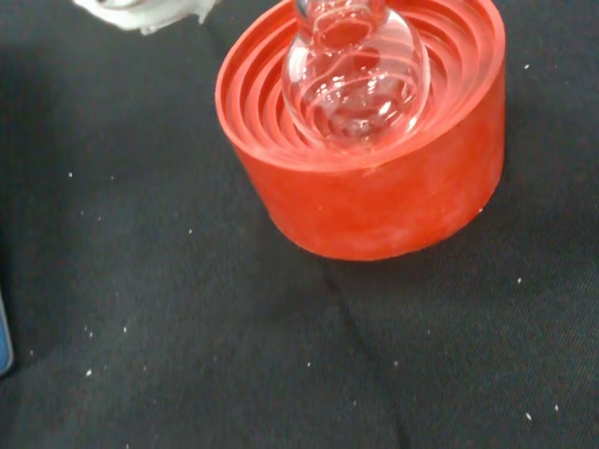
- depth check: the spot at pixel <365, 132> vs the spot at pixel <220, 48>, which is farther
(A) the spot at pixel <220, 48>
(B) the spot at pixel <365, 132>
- A
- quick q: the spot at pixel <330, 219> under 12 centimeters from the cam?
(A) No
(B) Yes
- A
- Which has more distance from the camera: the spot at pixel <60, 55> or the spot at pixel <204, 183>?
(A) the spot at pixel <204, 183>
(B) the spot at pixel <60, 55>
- B
